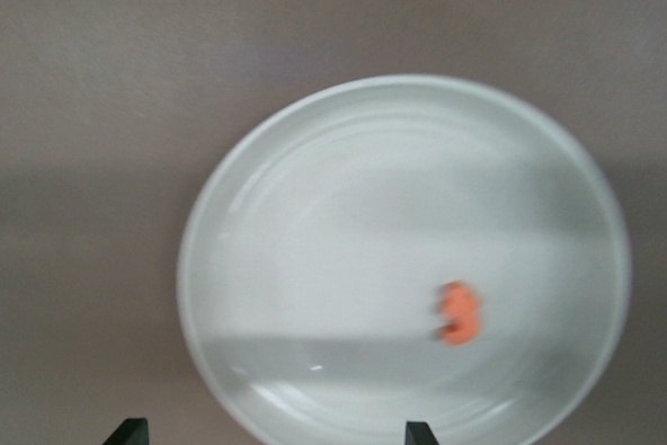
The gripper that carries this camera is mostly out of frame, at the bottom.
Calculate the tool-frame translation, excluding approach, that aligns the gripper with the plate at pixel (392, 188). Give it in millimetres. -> The gripper should go 49 millimetres to the right and 93 millimetres up.
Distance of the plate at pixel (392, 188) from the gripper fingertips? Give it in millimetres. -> About 116 millimetres from the plate at pixel (392, 188).
